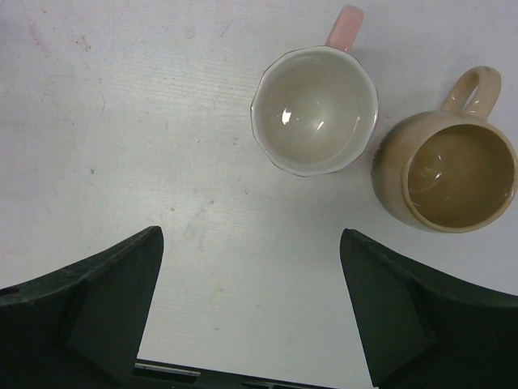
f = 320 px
Q1. sideways offset the tan mug at (445,177) vs gripper
(in millimetres)
A1. right by 184

Q2. gap between jaw tips and the handle at (482,79) in millimetres? Digits only.
A2. 220

Q3. Robot, how far forward along the gripper's axis is the tan mug at (445,177) from your fingertips in millimetres? Digits only.
A3. 126

